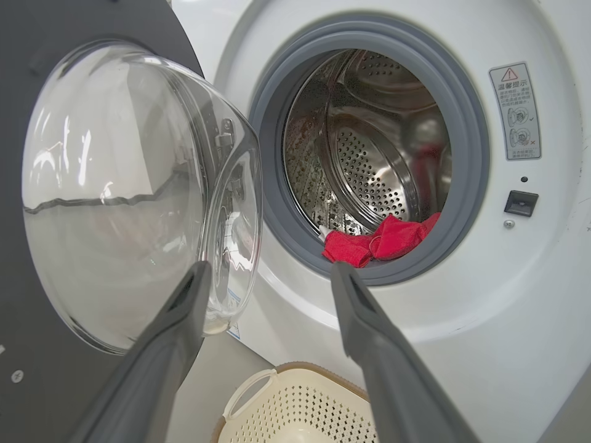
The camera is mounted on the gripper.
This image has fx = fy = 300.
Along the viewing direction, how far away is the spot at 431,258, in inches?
14.7
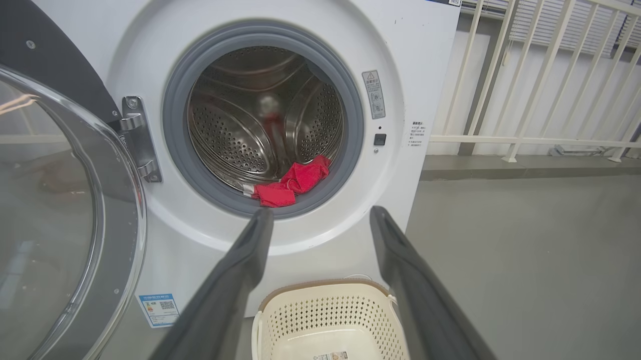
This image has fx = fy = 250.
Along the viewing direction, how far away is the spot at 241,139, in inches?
29.8
